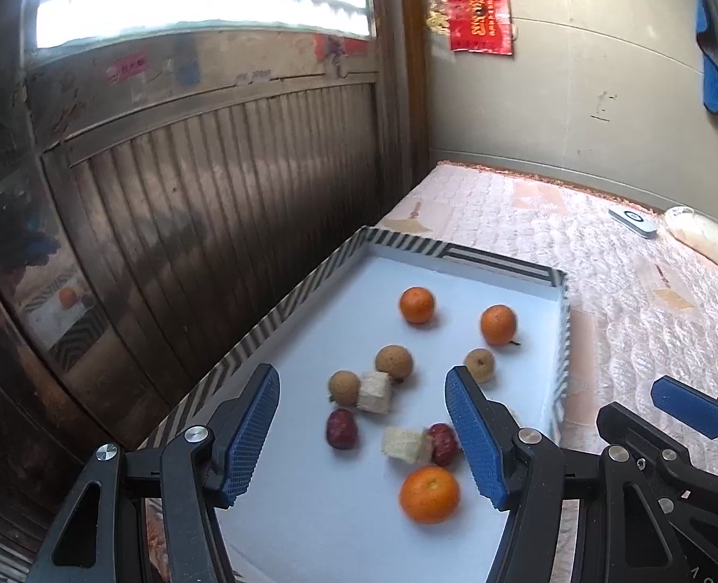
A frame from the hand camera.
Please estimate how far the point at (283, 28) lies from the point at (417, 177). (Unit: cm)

56.5 cm

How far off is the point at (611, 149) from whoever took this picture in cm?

58.8 cm

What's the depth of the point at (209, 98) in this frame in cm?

26.3 cm

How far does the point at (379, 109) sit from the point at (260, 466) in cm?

67.2 cm

